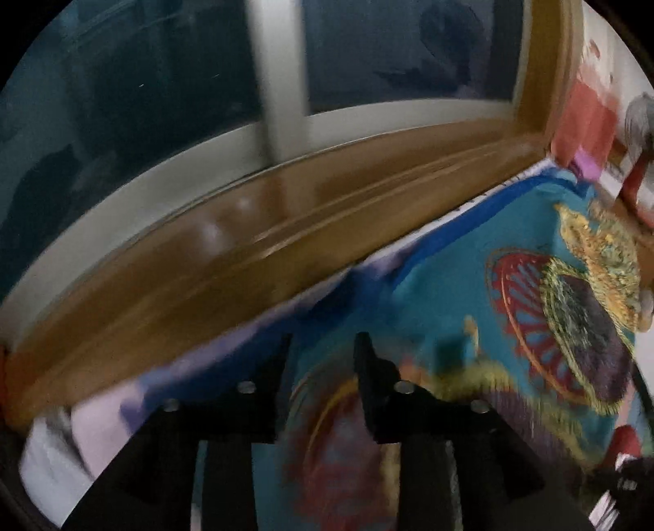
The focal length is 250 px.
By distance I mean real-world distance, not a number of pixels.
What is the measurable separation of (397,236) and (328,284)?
0.340ft

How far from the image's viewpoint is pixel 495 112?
1.331 feet

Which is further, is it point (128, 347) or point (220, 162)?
point (220, 162)

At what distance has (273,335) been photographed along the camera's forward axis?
22.0 centimetres

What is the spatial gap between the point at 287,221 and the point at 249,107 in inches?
5.64

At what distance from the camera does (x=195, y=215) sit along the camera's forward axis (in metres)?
0.224

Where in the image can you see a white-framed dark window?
(281,82)

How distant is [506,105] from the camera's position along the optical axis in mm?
413

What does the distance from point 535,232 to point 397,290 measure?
27.6 centimetres

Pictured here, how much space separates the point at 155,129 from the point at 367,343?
0.879 feet

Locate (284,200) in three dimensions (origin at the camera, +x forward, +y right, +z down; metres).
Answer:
(0.259, -0.045, -0.083)

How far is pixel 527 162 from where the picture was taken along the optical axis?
1.387ft

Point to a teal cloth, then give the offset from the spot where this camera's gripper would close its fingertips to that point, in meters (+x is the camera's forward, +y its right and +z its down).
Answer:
(449,286), offset (0.115, 0.133, -0.025)

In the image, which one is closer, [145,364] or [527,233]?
[145,364]

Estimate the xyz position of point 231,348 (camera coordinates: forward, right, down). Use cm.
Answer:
(21.3, -8.7, 6.6)

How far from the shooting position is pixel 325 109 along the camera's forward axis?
0.803ft

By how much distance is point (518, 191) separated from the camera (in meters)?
0.349

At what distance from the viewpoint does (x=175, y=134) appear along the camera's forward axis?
0.628ft

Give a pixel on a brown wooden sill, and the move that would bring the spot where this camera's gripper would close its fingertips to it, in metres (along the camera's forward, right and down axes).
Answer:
[245, 253], offset (0.062, -0.064, -0.053)
